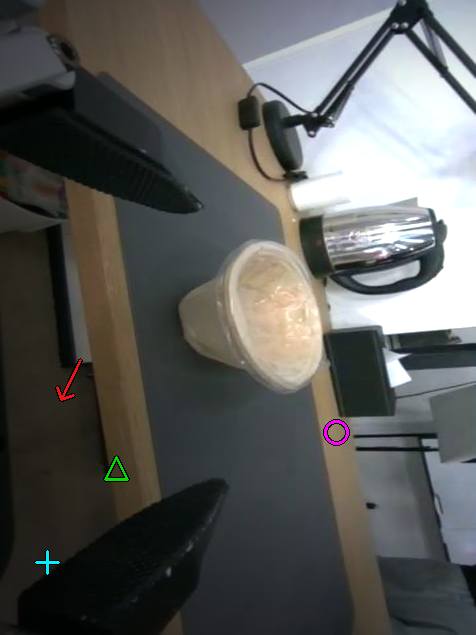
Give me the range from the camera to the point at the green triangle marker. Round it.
About 24 cm
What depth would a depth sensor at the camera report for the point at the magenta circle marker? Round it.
About 69 cm
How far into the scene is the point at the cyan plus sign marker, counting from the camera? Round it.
About 102 cm
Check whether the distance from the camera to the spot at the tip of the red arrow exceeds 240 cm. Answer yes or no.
No
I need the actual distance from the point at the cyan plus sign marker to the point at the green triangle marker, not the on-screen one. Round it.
About 110 cm
